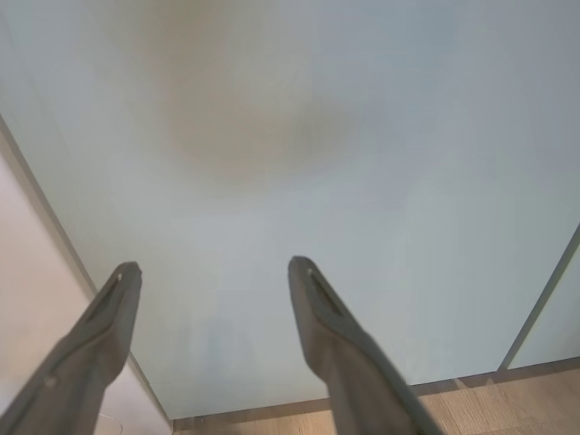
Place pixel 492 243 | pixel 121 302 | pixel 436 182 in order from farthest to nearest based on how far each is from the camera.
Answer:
pixel 492 243, pixel 436 182, pixel 121 302

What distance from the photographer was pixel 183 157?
8.67 inches

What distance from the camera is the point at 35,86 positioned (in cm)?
17.3

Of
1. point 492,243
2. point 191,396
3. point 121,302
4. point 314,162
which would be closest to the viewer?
point 121,302

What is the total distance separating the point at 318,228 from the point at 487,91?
0.451ft

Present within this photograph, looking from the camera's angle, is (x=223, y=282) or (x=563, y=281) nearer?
(x=223, y=282)

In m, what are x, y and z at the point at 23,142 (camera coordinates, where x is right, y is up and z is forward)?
(-0.158, 0.046, 0.188)

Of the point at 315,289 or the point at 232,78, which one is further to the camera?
the point at 232,78

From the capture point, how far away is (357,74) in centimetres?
21.8

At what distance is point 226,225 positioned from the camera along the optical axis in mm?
261

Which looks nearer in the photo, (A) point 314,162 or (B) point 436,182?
(A) point 314,162

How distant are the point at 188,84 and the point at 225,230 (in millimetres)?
109

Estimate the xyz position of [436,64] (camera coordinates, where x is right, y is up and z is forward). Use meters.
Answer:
(0.084, 0.089, 0.228)

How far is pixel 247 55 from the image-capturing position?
0.639ft

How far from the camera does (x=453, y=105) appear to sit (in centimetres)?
24.7

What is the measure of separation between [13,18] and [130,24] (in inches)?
2.28

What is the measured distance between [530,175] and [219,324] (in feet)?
0.910

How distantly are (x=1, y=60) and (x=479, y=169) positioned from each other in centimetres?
31.4

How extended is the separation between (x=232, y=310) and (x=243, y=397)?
16.8 centimetres

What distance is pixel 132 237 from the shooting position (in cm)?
24.8

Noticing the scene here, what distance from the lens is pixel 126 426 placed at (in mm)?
425

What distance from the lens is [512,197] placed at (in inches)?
12.28

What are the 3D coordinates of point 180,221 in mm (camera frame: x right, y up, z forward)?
(-79, -3, 249)
